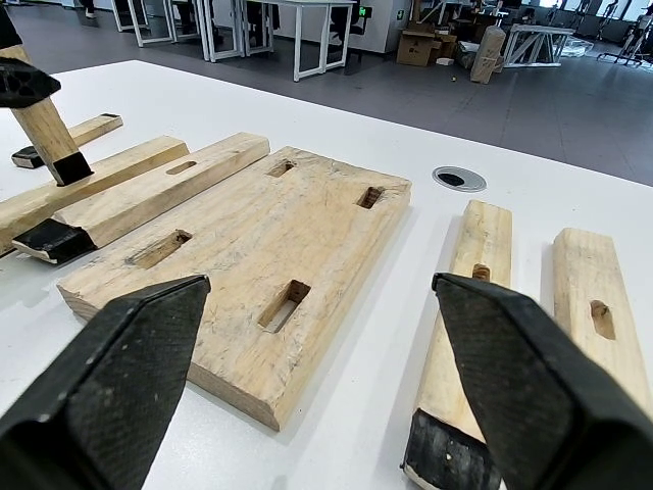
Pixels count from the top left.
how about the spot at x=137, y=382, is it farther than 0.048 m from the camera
yes
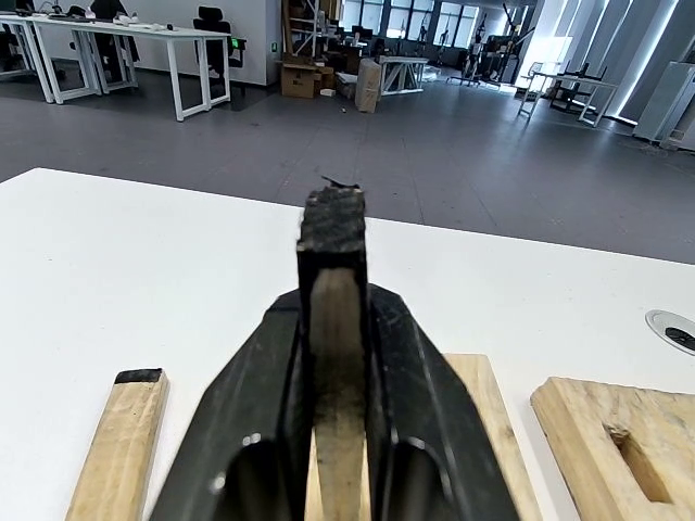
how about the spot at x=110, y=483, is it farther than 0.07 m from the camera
yes
